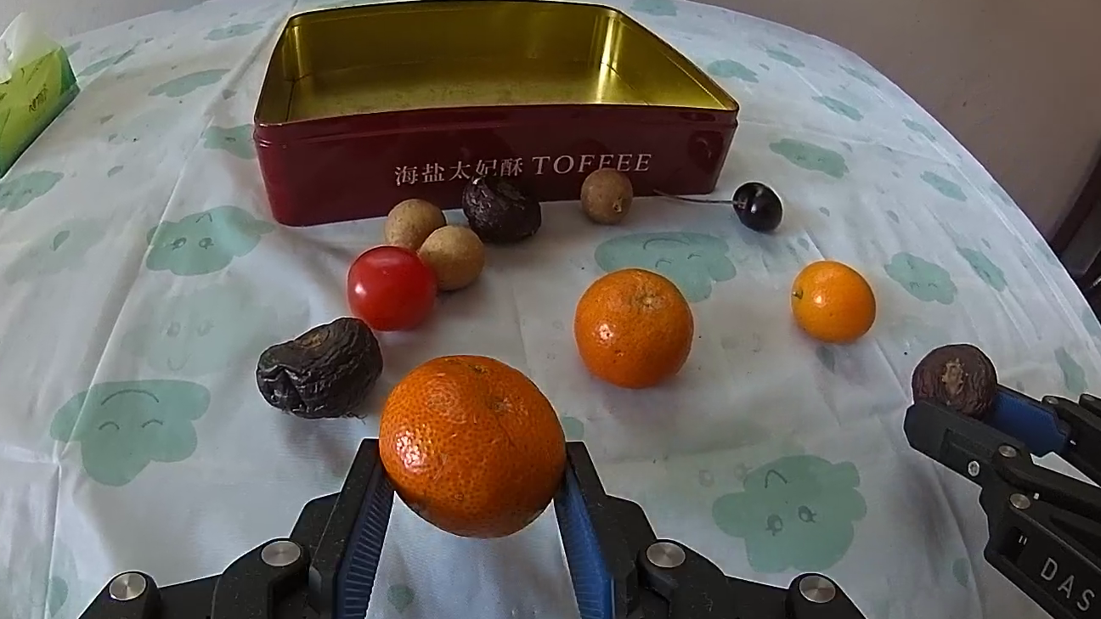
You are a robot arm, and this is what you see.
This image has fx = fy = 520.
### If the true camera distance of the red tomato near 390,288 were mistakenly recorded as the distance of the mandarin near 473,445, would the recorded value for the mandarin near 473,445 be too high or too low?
too high

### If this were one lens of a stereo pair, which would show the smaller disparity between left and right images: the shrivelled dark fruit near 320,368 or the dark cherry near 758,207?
the dark cherry

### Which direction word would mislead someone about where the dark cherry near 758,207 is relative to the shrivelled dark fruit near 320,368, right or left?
left

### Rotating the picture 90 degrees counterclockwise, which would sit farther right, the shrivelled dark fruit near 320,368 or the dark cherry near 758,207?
the shrivelled dark fruit

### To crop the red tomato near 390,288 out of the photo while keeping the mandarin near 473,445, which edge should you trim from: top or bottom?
top

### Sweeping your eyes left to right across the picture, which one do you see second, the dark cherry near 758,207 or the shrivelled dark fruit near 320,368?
the dark cherry

